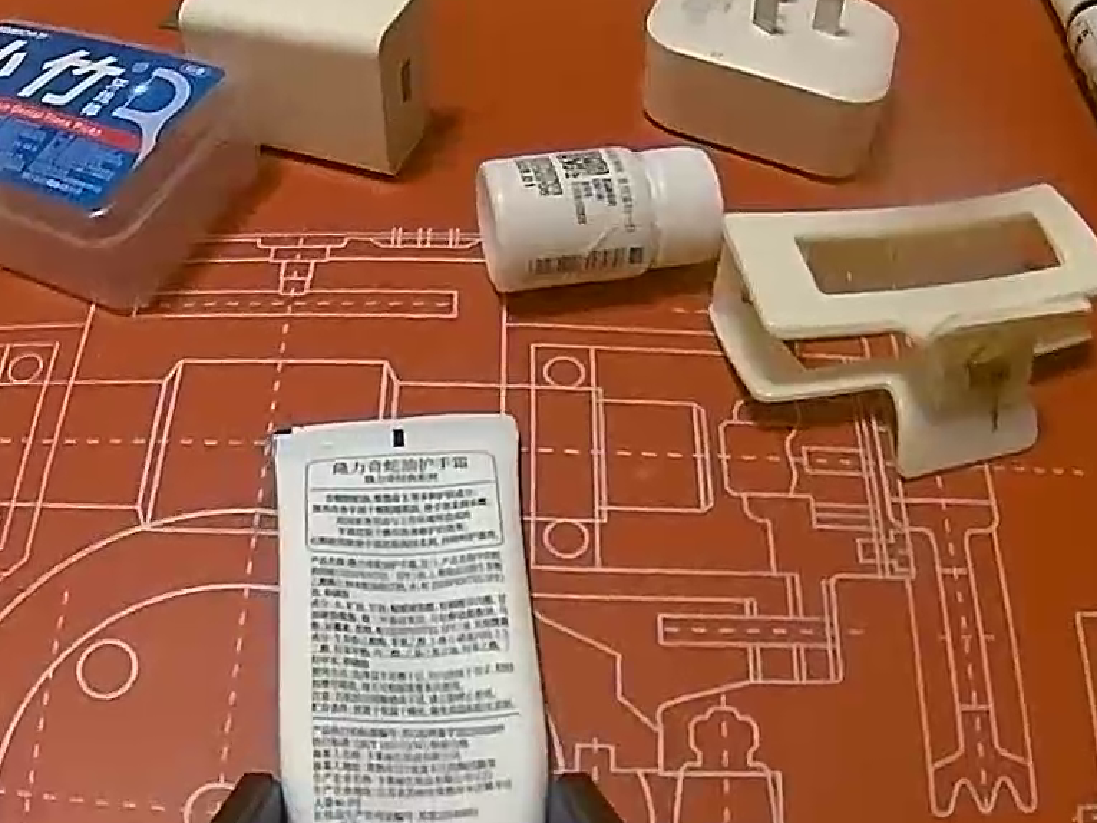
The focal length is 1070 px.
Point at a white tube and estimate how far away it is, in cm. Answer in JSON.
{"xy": [415, 713], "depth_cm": 16.0}
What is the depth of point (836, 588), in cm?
18.5
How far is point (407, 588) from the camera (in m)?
0.172
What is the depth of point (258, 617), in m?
0.188
